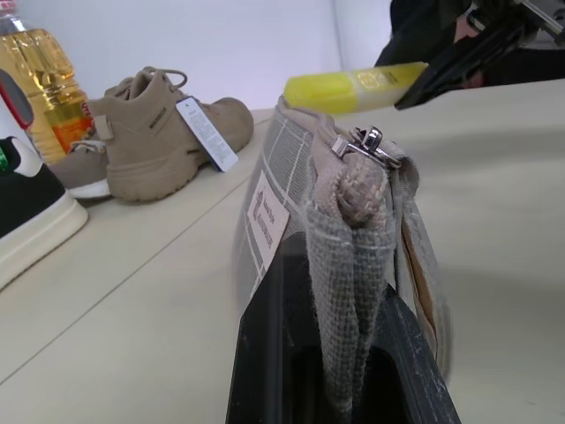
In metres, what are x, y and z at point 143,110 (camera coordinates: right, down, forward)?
(-0.156, -0.116, 0.397)

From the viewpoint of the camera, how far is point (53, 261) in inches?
13.75

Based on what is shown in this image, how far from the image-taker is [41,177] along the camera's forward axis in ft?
1.212

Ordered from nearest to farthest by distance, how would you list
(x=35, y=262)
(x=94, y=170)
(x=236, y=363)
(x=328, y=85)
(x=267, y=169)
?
(x=236, y=363) → (x=267, y=169) → (x=328, y=85) → (x=35, y=262) → (x=94, y=170)

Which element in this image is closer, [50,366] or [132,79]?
[50,366]

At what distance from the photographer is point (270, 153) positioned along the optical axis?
15.1 centimetres

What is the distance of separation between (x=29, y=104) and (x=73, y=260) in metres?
0.296

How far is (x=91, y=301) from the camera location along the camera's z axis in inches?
10.83

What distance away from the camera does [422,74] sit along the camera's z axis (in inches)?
8.82

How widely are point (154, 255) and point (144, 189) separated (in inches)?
4.71

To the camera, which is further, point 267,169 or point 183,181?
point 183,181

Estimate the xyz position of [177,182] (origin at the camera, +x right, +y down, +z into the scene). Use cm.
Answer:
(-12.5, -3.7, 42.6)

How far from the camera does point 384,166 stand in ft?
0.224

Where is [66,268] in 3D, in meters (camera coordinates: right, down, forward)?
(-0.204, 0.053, 0.332)

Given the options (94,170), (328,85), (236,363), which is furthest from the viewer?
(94,170)

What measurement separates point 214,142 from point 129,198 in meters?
0.127

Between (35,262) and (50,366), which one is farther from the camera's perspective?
(35,262)

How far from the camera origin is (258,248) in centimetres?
14.2

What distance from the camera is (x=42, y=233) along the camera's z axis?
0.359 meters

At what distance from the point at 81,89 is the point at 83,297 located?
0.388 m

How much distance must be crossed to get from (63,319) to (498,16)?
0.361 metres

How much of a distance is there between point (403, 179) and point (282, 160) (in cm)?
6.6

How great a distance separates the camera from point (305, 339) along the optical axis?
6.0 cm
